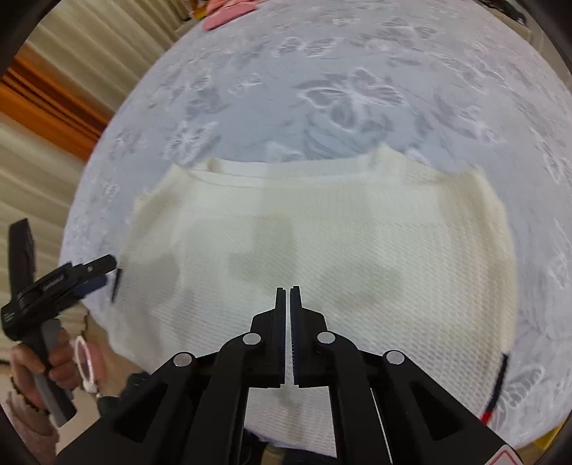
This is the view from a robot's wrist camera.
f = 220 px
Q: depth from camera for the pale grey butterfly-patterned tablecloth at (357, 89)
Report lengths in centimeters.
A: 23.4
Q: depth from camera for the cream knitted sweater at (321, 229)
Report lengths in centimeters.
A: 19.8
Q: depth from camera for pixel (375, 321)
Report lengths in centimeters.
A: 16.3
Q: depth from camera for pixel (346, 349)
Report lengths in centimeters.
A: 7.1
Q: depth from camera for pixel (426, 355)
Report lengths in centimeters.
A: 14.2
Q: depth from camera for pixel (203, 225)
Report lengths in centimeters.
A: 23.7
